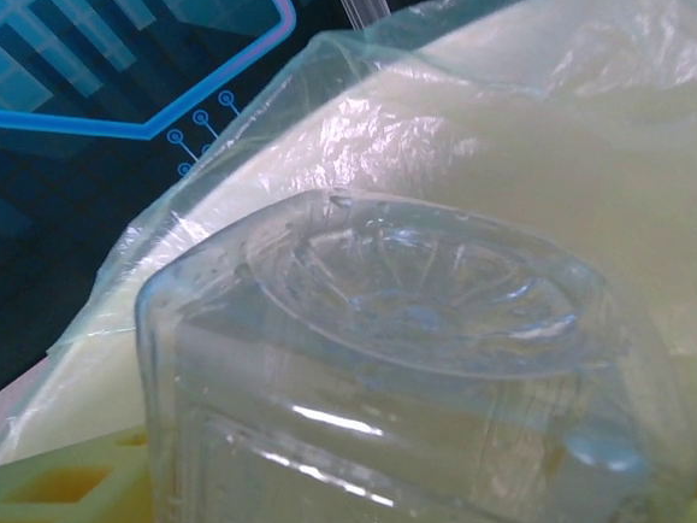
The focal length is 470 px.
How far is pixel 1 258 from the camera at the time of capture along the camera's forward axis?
542 mm

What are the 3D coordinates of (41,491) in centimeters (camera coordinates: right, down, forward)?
(-4.4, 3.3, 6.8)

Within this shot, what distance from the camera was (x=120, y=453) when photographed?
0.073 metres

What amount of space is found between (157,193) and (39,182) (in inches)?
4.68

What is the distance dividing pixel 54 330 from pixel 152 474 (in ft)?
2.160

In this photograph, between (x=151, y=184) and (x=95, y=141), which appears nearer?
(x=95, y=141)

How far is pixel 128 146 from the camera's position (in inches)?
20.82

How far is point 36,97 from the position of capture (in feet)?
1.532

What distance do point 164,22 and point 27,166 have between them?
8.21 inches

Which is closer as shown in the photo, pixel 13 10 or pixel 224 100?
pixel 13 10

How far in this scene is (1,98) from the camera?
457 mm

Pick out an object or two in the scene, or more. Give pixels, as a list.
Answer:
- clear bottle [399,364]

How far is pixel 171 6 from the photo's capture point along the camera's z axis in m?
0.467

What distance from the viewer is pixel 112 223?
1.880 ft

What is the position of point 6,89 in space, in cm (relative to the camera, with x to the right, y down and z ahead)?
(-32.5, -16.3, 45.5)

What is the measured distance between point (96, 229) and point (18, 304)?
0.136 meters

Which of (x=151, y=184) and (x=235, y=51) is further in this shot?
(x=151, y=184)

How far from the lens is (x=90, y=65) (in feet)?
1.543
